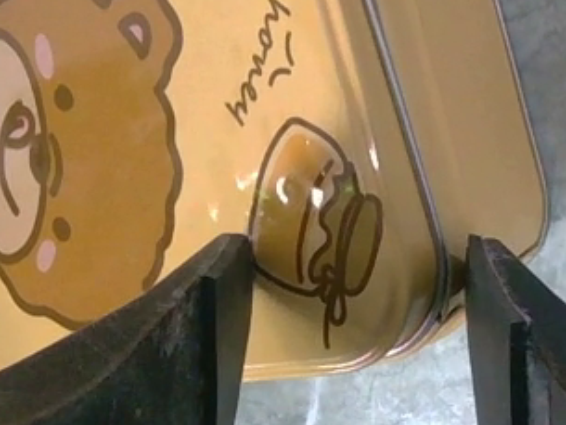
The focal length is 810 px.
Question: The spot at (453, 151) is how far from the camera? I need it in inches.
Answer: About 6.1 inches

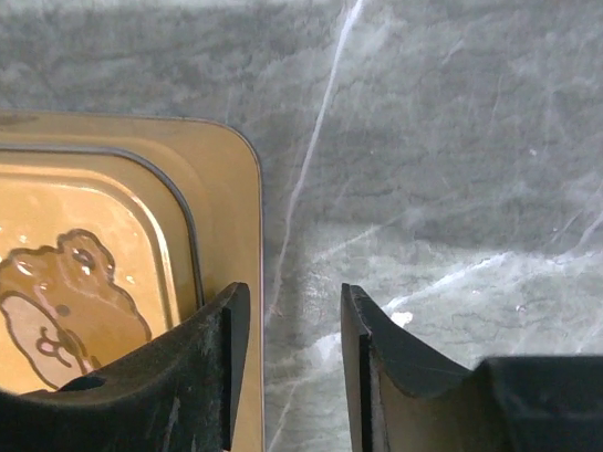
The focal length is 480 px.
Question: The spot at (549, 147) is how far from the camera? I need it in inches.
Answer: About 5.9 inches

